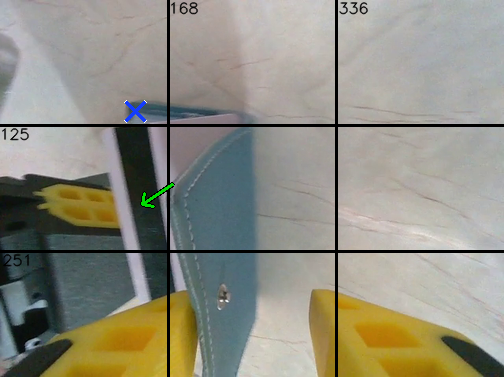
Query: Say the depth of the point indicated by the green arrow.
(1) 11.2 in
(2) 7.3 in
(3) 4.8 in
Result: (3)
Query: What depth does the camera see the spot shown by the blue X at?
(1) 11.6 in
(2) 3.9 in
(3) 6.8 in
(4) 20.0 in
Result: (3)
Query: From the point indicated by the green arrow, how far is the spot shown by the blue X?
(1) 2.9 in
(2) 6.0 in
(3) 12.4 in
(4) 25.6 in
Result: (1)
